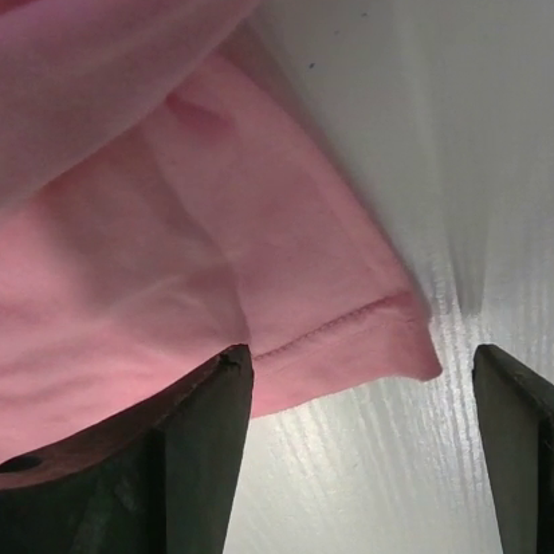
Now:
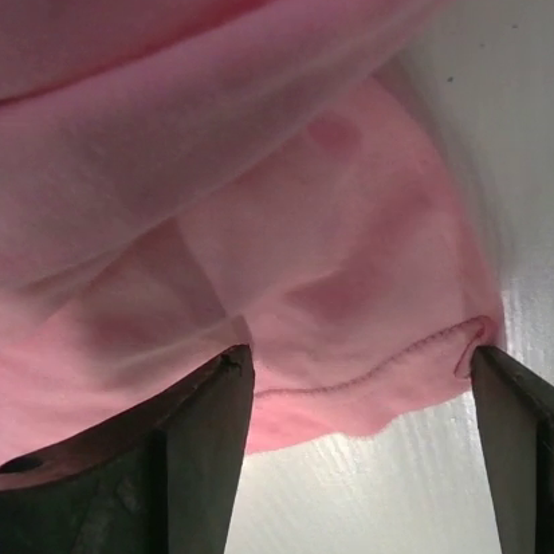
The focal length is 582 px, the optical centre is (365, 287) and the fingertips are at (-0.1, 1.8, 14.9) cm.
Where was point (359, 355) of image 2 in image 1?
[271, 328]
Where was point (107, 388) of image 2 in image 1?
[4, 375]
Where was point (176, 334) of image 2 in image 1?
[70, 318]
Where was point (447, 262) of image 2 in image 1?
[347, 247]
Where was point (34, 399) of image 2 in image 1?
out of view
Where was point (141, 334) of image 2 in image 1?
[32, 318]
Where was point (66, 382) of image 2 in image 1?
out of view
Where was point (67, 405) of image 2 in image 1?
out of view
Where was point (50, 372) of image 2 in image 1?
out of view
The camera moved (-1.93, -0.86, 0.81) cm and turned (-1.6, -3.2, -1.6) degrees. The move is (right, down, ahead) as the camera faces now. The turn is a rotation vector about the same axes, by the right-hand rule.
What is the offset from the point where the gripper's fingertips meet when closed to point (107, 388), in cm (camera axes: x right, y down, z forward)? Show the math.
Match in image 1: (4, 375)
Lens distortion: small
With the camera's turn undone = (4, 375) rotated by (1.6, 3.2, 1.6) degrees = (47, 347)
Shift in x = 47 - 107 = -60 px
Pixels from centre = 47 - 365 = -318 px
Depth = (focal length · move right - pixels from centre · move ahead) / shift = (582 · (-1.93) - (-318) · 0.81) / (-60) = (-1123.26 - (-257.58)) / (-60) = -865.68 / (-60) = 14.4 cm
Right of the camera = (x - centre x) · depth / focal length = (107 - 365) · 14.4 / 582 = -6.4 cm
Down from the camera = (y - centre y) · depth / focal length = (388 - 287) · 14.4 / 582 = 2.5 cm
From the fingertips = (right, down, depth) - fingertips = (-6.4, 2.5, 14.4) - (-0.1, 1.8, 14.9) = (-6.3, 0.7, -0.5) cm
Is that point where the fingertips would close? no
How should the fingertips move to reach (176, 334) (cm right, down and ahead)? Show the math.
Match in image 1: (70, 318)
Lens distortion: small
With the camera's turn undone = (70, 318) rotated by (1.6, 3.2, 1.6) degrees = (110, 294)
Shift in x = 110 - 176 = -66 px
Pixels from centre = 110 - 365 = -255 px
Depth = (focal length · move right - pixels from centre · move ahead) / shift = (582 · (-1.93) - (-255) · 0.81) / (-66) = (-1123.26 - (-206.55)) / (-66) = -916.71 / (-66) = 13.9 cm
Right of the camera = (x - centre x) · depth / focal length = (176 - 365) · 13.9 / 582 = -4.5 cm
Down from the camera = (y - centre y) · depth / focal length = (334 - 287) · 13.9 / 582 = 1.1 cm
From the fingertips = (right, down, depth) - fingertips = (-4.5, 1.1, 13.9) - (-0.1, 1.8, 14.9) = (-4.4, -0.7, -1.0) cm
Is that point where the fingertips would close? maybe
